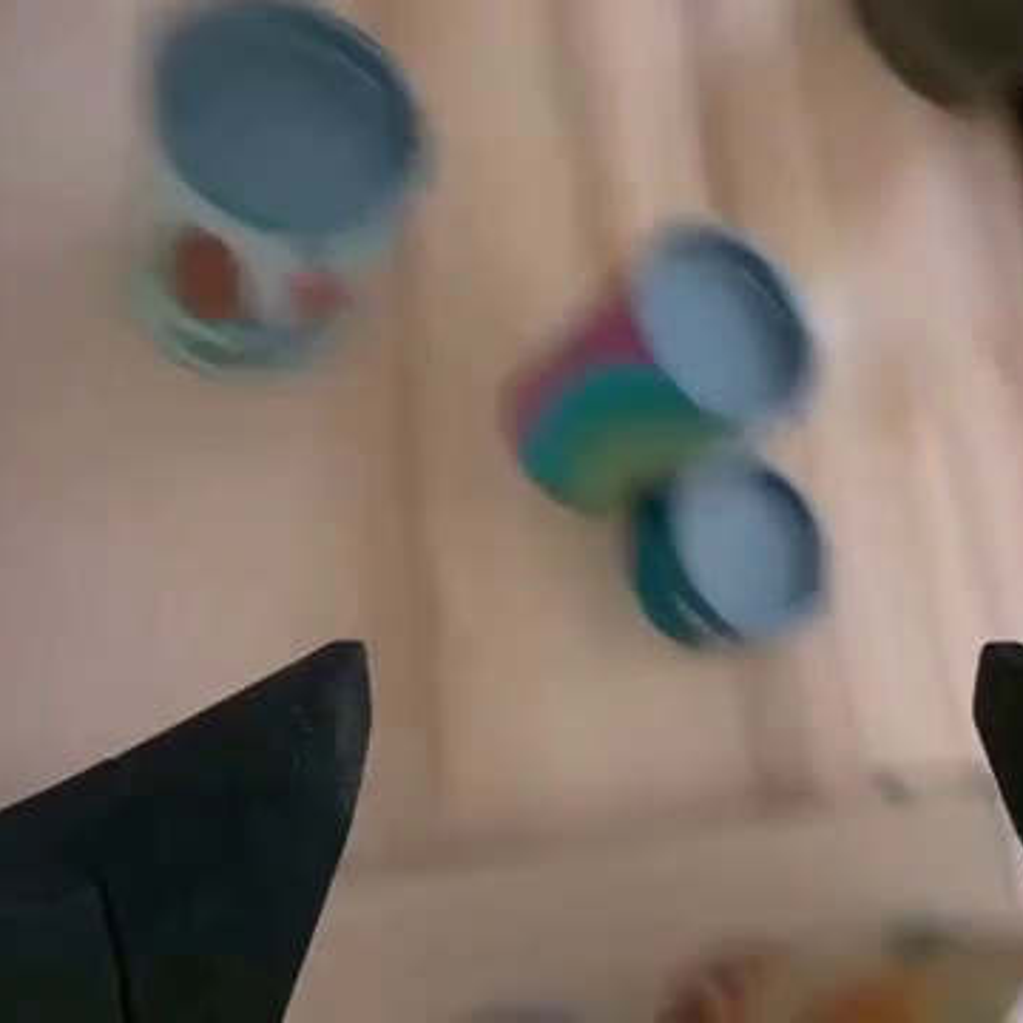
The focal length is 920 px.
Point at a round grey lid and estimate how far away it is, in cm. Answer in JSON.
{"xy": [282, 100], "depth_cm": 21.8}
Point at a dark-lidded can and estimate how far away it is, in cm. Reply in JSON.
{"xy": [731, 558], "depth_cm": 31.0}
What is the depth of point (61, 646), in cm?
23.0
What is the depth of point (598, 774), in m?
0.293
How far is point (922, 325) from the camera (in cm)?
44.9
